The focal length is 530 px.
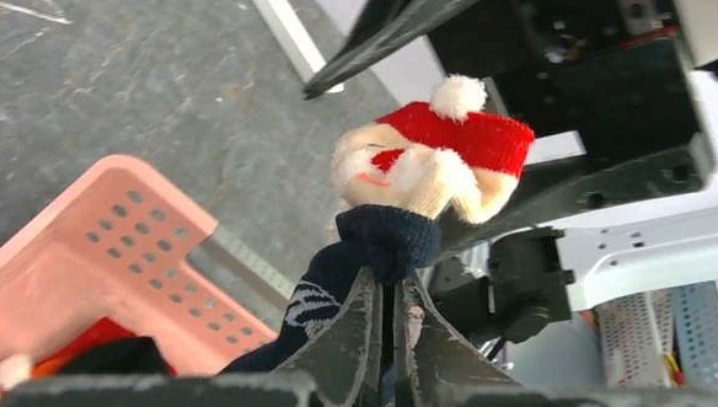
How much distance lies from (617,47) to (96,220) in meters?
0.272

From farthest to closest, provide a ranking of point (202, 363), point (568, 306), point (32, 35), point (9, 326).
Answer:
point (568, 306)
point (32, 35)
point (202, 363)
point (9, 326)

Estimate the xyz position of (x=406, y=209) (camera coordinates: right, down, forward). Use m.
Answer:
(0.012, 0.002, 0.134)

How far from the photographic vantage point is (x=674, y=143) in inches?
7.68

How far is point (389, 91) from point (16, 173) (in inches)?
19.12

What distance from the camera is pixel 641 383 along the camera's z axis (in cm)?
71.2

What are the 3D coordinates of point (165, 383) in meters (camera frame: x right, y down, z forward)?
(-0.012, 0.011, 0.034)

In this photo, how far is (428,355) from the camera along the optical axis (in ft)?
0.273

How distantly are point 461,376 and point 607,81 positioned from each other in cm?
17.0

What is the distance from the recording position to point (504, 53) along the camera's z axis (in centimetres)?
21.4

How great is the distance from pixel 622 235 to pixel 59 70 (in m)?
0.460

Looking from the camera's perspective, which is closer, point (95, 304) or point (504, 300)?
point (95, 304)

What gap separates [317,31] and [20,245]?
49.7 cm

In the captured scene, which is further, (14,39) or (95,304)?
(14,39)

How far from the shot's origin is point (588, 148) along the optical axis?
0.704ft

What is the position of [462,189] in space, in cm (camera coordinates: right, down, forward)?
(2.9, -0.4, 14.4)

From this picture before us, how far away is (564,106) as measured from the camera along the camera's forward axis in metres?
0.218

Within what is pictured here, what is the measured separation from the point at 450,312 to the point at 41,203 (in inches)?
14.19

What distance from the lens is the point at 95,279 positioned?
0.320m

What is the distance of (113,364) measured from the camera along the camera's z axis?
290 millimetres

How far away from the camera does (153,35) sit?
1.479 feet

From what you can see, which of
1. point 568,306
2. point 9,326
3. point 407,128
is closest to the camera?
point 407,128

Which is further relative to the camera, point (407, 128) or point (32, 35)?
point (32, 35)
